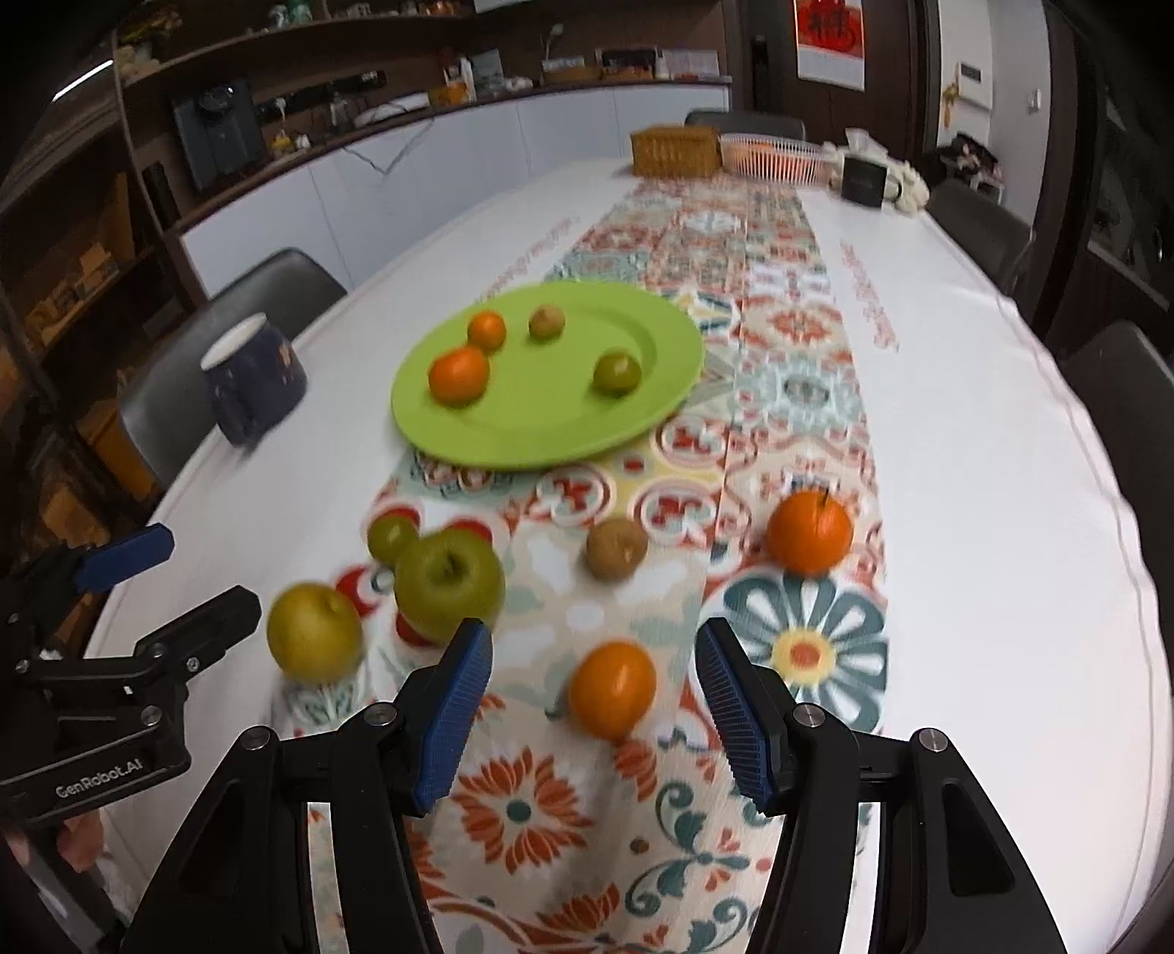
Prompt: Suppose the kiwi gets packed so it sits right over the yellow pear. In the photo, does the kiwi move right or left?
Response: left

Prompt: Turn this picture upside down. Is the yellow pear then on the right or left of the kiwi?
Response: right

